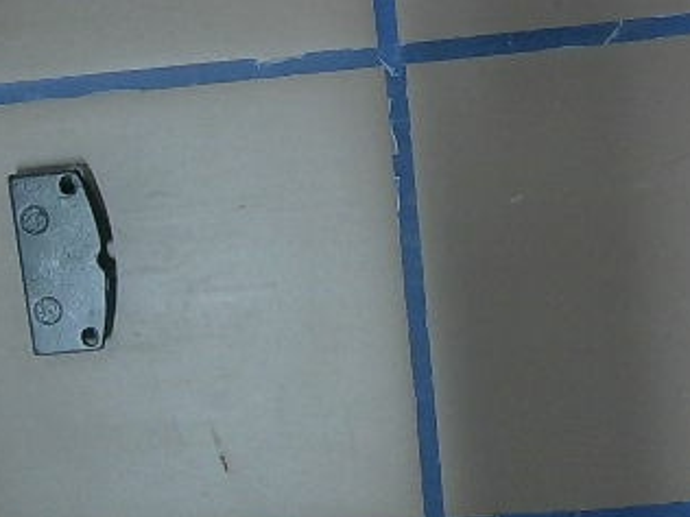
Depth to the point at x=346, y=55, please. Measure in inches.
Around 18.4 inches.

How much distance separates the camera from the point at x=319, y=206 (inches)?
19.0 inches.

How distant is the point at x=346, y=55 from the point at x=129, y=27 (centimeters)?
10.2 centimeters or so.

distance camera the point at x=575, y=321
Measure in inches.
I'd say 19.4 inches.

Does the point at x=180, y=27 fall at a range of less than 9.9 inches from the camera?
no

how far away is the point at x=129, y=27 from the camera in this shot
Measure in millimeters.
I'd estimate 466 millimeters.

